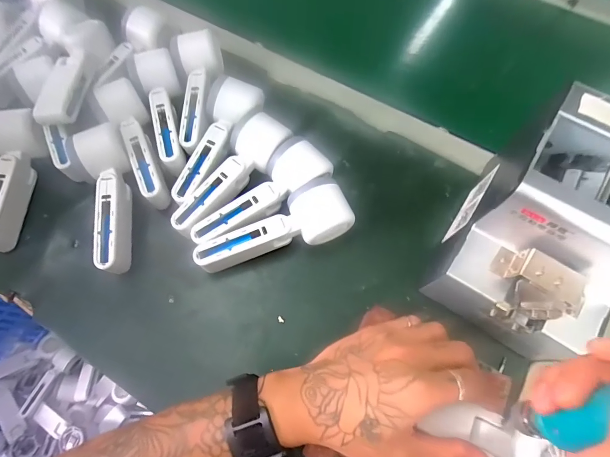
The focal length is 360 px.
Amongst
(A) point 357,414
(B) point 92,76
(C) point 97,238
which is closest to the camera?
(A) point 357,414

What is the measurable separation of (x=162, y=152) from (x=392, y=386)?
1.039 feet

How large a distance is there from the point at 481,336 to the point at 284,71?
15.17 inches

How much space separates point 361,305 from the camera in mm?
384

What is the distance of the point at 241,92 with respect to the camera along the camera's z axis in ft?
1.355

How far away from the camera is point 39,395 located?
74.1cm

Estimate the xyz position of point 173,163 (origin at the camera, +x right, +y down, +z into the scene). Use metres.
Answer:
(-0.144, -0.071, 0.383)

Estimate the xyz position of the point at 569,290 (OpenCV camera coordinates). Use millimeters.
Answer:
(202, 48, 292)

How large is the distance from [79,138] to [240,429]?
0.329 metres

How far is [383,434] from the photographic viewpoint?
0.255 metres

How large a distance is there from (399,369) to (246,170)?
9.96 inches

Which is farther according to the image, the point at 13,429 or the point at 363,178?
the point at 13,429

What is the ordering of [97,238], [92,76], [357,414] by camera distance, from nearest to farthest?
[357,414], [97,238], [92,76]

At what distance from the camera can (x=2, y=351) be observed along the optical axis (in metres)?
0.758

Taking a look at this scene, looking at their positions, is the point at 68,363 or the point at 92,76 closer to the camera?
the point at 92,76

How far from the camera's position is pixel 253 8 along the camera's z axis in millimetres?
1263

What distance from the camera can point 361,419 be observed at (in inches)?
10.15

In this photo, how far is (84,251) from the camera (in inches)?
15.08

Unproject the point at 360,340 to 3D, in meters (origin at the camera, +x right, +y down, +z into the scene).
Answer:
(0.045, 0.093, 0.303)

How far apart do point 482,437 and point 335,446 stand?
118 millimetres

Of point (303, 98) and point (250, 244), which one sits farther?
point (303, 98)

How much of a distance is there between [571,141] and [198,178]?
34.2cm

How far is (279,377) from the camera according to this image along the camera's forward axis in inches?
11.71
